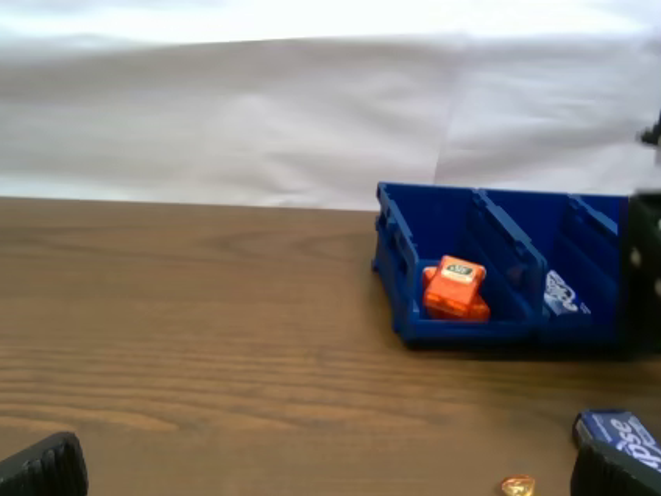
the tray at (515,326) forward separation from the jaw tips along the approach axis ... 264 millimetres
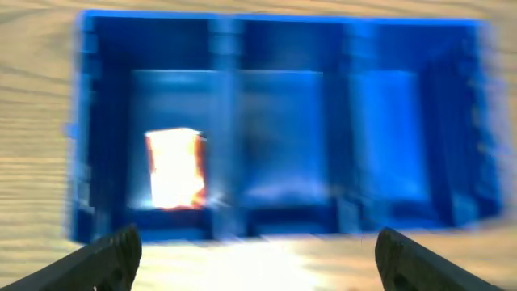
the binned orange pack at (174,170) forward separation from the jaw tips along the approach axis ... 107 millimetres
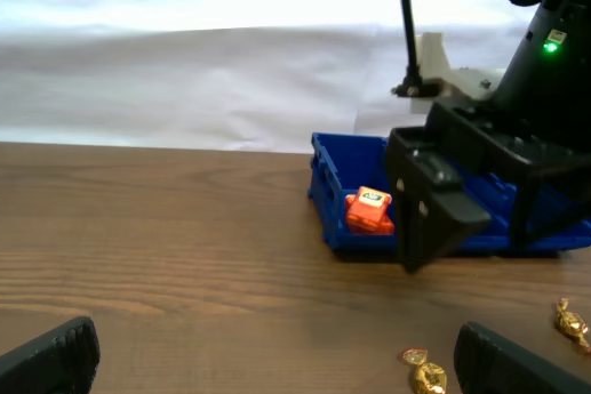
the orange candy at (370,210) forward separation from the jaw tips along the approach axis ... 291 millimetres
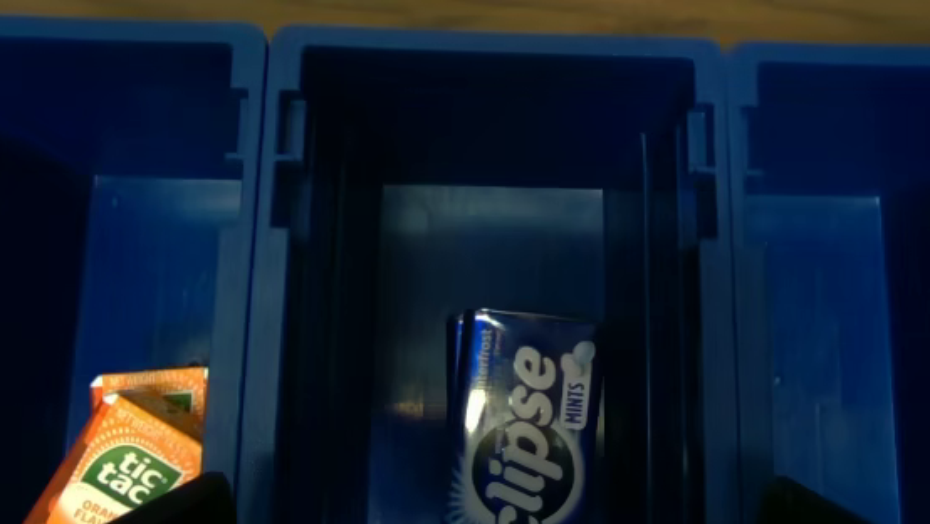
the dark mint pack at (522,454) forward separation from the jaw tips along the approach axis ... 36 millimetres
